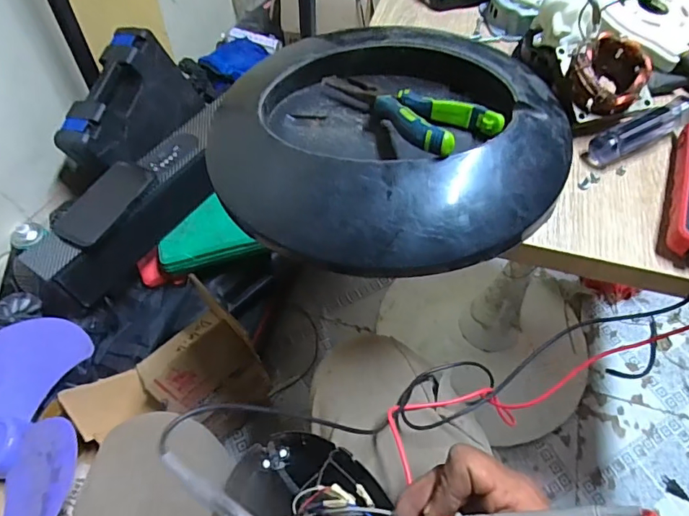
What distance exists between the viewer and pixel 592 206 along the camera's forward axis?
0.384 metres

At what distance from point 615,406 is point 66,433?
3.411 ft

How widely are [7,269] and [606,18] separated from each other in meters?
1.047

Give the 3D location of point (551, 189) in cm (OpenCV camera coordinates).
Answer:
(16.0, -5.3, 36.5)

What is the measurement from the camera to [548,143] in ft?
1.221

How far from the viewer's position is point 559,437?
0.987 metres

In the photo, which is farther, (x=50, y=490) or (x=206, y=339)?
(x=206, y=339)

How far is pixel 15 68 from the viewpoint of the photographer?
91.6 centimetres

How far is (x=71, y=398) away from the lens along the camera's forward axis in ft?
2.467

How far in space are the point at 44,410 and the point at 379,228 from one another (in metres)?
0.649

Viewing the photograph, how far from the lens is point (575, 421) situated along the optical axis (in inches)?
39.73

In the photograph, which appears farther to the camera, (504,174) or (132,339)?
(132,339)

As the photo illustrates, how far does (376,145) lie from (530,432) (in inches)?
32.46

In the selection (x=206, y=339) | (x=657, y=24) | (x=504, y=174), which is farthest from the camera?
(x=206, y=339)

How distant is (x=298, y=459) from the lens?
0.416 m

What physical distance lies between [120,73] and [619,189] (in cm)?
96.7

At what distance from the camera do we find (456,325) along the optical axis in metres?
1.067

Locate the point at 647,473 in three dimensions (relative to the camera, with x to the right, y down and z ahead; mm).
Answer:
(620, 441, 957)

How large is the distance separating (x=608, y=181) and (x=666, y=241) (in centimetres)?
7.1

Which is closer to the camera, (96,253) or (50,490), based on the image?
(50,490)

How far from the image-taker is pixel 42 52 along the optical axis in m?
0.953

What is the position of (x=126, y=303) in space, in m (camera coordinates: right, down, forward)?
(-0.418, 0.087, 0.944)

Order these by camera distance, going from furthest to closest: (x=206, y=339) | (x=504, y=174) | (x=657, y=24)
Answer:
(x=206, y=339) > (x=657, y=24) > (x=504, y=174)
